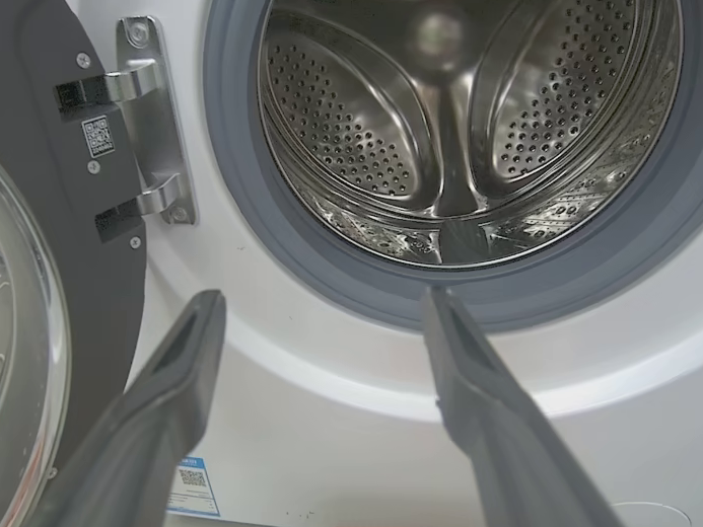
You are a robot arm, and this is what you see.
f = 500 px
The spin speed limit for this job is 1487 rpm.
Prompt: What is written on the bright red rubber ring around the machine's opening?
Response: The ring is grey, not red.

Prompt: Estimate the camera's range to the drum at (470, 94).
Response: 680 mm.

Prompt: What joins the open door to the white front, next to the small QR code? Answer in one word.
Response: Hinge

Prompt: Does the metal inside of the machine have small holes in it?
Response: Yes, many small holes.

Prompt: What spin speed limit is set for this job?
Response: 1487 rpm

